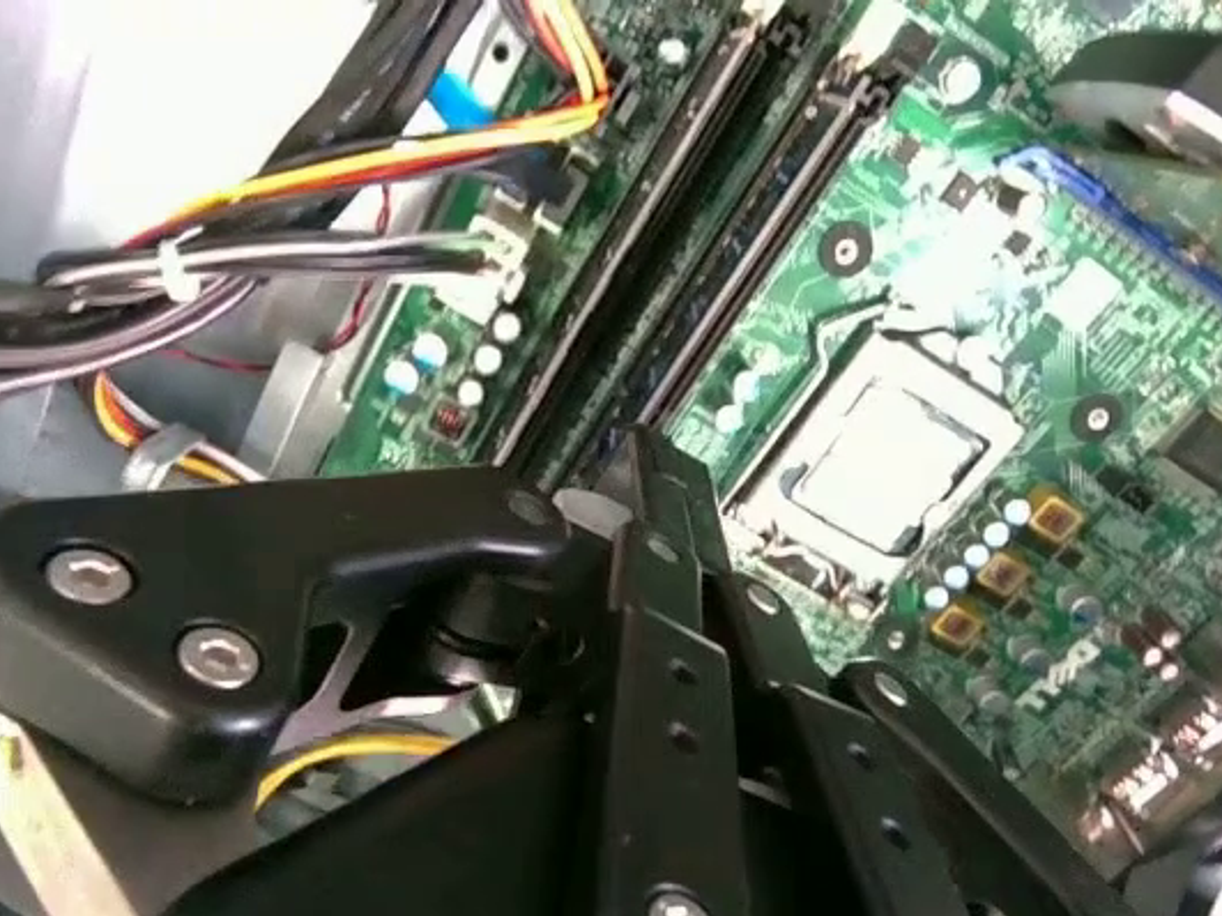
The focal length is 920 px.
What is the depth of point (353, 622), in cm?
9.8
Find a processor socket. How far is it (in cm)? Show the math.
Pixel: (894, 443)
Edge pixels: (806, 551), (952, 371)
Span in the image = √((952 − 806)² + (551 − 371)²) = 232 px
Actual span ≈ 5.5 cm
Depth = focal length × actual span ÷ span in the image = 920 × 5.5 ÷ 232 = 21.8 cm
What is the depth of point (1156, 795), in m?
0.260
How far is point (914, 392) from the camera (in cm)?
21.1
